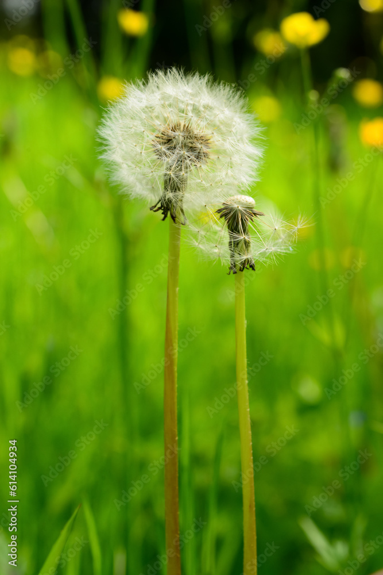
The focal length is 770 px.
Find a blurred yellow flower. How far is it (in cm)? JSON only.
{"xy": [304, 29], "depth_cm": 32.5}
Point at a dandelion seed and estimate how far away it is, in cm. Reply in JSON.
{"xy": [181, 141], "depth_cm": 23.8}
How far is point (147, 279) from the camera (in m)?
0.441
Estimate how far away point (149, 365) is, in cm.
39.7
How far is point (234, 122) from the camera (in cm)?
25.8
